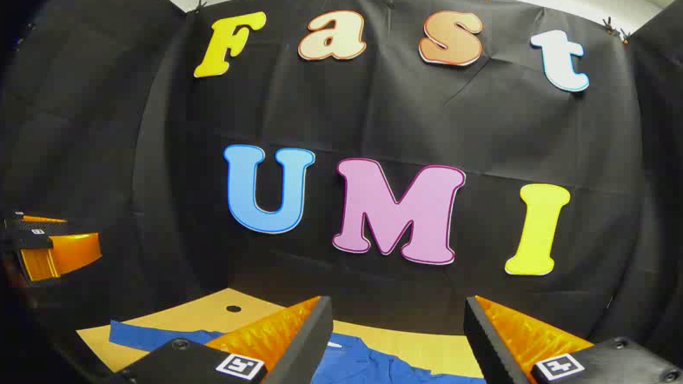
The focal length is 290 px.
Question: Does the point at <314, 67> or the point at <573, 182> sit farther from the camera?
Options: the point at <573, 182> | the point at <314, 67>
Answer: the point at <314, 67>

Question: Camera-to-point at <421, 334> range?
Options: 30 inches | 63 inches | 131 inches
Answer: 30 inches

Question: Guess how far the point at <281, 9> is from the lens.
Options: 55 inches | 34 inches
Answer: 34 inches

